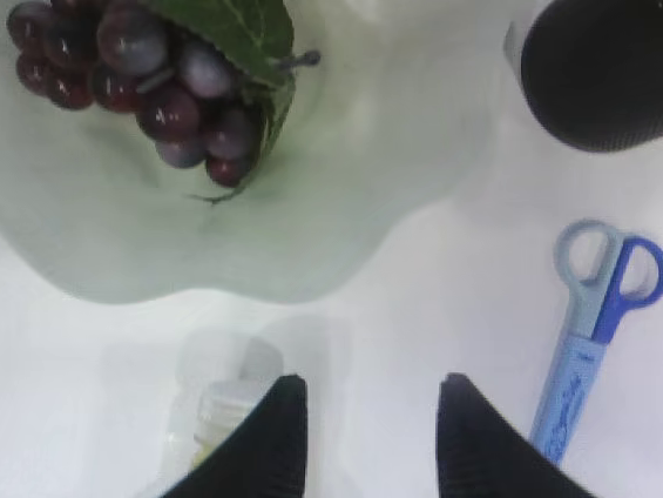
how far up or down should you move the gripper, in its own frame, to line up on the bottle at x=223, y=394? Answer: 4.6 cm down
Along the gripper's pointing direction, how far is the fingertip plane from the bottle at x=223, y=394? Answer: About 7.5 cm
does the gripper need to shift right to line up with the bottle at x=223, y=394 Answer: No
